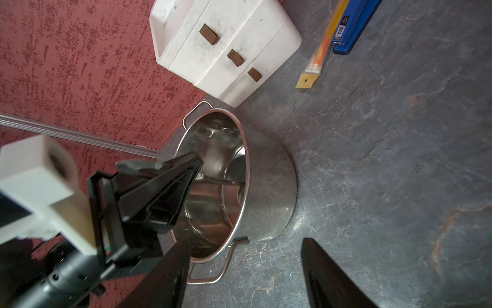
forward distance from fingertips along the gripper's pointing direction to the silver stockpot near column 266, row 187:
16 centimetres
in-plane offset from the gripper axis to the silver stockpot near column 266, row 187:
3 centimetres right; 8 centimetres down
